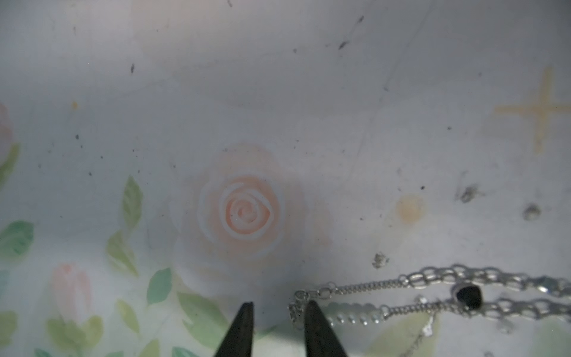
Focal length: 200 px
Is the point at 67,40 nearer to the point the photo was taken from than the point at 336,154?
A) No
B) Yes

A

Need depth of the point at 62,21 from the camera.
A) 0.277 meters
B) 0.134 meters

B

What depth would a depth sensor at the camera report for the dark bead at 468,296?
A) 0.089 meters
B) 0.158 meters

A

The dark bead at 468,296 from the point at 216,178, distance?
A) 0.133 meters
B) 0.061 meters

A

